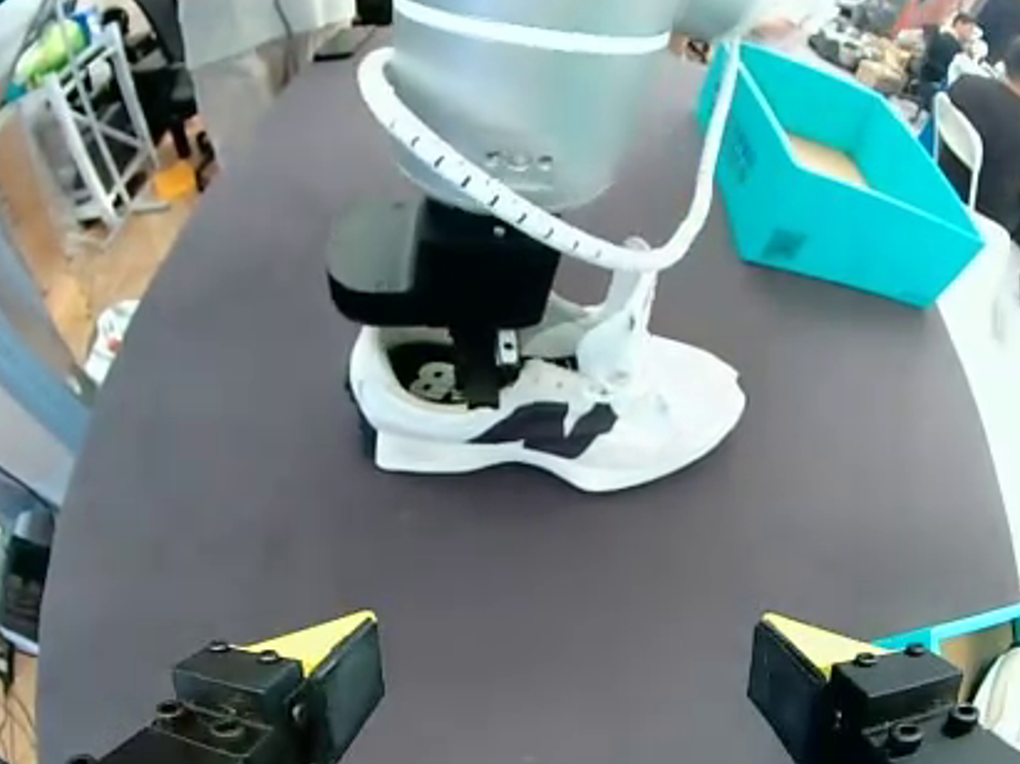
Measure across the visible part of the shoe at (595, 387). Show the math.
True size ≈ 26.2 cm
Endpoints: (372, 433), (720, 362)
Size in pixels = √((720 − 372)² + (433 − 362)²) = 355 px
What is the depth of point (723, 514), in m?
0.40
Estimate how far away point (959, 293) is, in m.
0.69
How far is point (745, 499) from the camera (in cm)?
40.8
